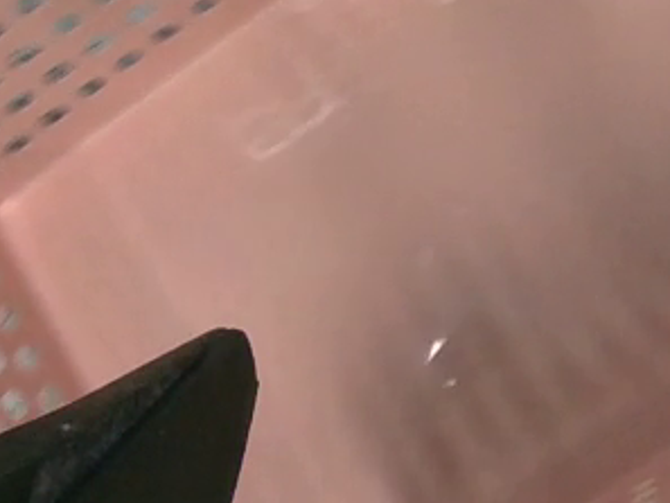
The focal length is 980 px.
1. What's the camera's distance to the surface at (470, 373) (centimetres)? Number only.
29.4
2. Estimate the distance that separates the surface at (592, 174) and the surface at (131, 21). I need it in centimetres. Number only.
14.3
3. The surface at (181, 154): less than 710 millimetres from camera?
Yes
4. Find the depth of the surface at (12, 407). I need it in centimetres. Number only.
30.9
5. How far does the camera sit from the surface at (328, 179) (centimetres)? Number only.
31.5
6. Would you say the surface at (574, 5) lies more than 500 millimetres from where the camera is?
No
